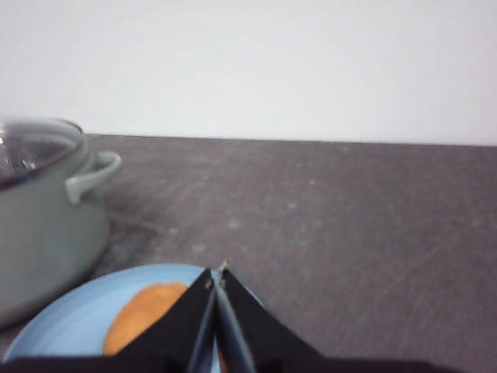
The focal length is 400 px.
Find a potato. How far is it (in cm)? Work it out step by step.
Pixel: (147, 313)
Edge pixels: (104, 342), (177, 282)
Apparent span = √((177 - 104)² + (342 - 282)²) = 94 px
Physical span ≈ 7.0 cm
Distance = focal length · physical span / apparent span = 400 · 7.0 / 94 = 29.8 cm
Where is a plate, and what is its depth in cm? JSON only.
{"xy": [75, 323], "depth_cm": 34.8}
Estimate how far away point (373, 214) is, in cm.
50.3
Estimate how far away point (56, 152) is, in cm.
45.3
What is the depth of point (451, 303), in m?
0.353
